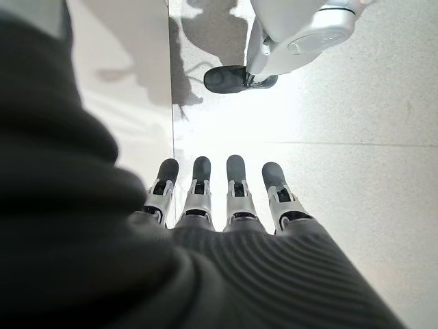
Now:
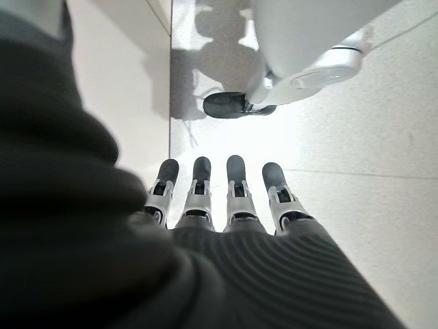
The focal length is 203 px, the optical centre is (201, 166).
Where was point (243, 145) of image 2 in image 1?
[245, 122]
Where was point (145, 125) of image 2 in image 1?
[149, 99]
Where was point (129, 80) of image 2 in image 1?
[132, 50]
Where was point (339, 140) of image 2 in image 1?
[339, 111]
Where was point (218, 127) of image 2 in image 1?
[219, 103]
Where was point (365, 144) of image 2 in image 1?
[365, 113]
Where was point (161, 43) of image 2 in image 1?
[160, 14]
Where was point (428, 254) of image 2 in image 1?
[424, 220]
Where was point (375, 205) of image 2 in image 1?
[373, 174]
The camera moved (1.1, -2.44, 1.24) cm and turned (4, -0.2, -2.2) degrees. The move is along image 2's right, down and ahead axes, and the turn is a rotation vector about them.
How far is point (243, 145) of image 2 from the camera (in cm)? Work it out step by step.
Match in image 1: (245, 122)
Lens distortion: small
With the camera's turn undone = (245, 122) rotated by (-4, 0.2, 2.2) degrees = (247, 138)
Disparity in y = 138 - 145 = -7 px, too small to triangulate
Depth by eye ≈ 52.5 cm
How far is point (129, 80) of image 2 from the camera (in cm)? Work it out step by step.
Match in image 1: (132, 50)
Lens distortion: small
With the camera's turn undone = (132, 50) rotated by (-4, 0.2, 2.2) degrees = (139, 66)
Disparity in y = 66 - 80 = -14 px
Pixels from centre = 66 - 166 = -100 px
Depth = (focal length × move down - pixels from centre × move ahead) / disparity = (203 × (-2.44) - (-100) × 1.24) / (-14) = (-495.32 - (-124)) / (-14) = -371.32 / (-14) = 26.5 cm
